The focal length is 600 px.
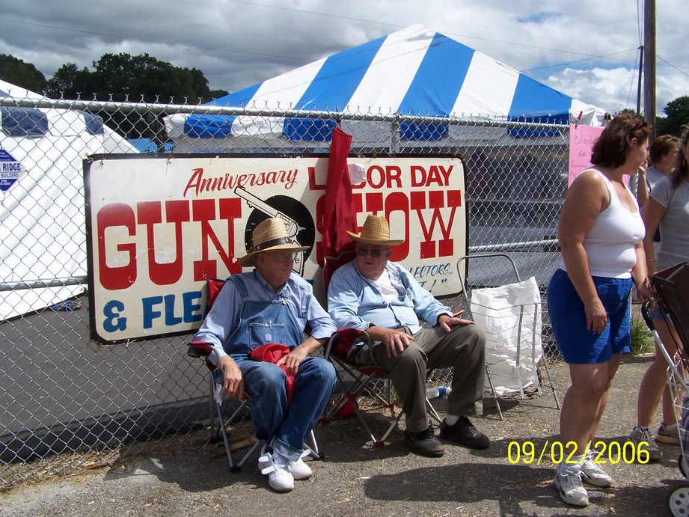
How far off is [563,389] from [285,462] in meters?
2.44

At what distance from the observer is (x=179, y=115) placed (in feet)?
23.0

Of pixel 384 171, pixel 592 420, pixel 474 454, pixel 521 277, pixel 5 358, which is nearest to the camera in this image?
pixel 592 420

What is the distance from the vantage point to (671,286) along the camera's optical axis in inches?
102

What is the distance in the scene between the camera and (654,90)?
1332cm

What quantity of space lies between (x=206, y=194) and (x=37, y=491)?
70.4 inches

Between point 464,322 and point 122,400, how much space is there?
2.57 m

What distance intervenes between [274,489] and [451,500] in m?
0.88

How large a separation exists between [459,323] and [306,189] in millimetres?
1277

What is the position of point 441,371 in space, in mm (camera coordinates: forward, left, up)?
(4739, -772, -896)

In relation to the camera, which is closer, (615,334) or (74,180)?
(615,334)

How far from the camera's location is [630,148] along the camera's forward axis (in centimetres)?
275

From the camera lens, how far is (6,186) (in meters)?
6.89

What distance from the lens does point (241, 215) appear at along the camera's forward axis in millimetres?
3613

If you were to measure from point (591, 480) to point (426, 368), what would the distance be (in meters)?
1.07

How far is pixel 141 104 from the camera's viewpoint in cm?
329

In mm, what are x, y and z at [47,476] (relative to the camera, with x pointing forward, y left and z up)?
(3173, 1578, -1157)

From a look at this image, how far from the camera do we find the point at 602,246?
2.79 m

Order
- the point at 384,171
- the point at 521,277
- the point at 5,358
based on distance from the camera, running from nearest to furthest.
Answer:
1. the point at 384,171
2. the point at 5,358
3. the point at 521,277

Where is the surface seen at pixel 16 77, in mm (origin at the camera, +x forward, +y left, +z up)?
(38299, 21070, 11615)

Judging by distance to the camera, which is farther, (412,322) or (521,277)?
(521,277)

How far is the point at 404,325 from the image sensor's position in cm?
371
